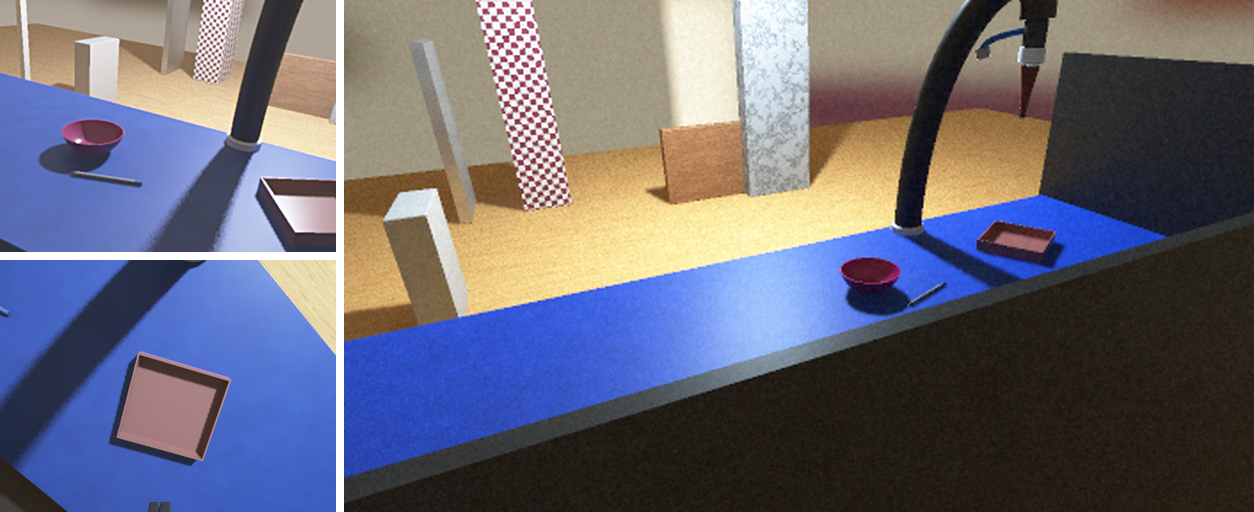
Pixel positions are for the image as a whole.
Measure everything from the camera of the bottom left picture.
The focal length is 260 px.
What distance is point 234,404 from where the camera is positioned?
469 mm

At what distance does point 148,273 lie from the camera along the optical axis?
0.431 metres

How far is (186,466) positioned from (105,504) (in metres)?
0.186

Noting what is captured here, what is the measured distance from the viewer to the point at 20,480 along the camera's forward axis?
0.874 meters

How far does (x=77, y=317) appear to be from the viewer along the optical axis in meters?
0.451

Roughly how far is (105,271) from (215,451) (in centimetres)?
37.3

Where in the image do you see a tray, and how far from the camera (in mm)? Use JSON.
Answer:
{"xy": [172, 406], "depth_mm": 472}

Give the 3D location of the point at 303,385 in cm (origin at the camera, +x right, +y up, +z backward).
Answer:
(24.4, 0.1, -45.5)

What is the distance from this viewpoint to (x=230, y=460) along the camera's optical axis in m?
0.493

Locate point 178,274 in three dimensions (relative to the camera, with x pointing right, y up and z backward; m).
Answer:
(0.018, 0.182, -0.429)

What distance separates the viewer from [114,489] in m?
0.518

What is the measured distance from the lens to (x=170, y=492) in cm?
51.4

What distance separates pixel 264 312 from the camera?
1.422 ft
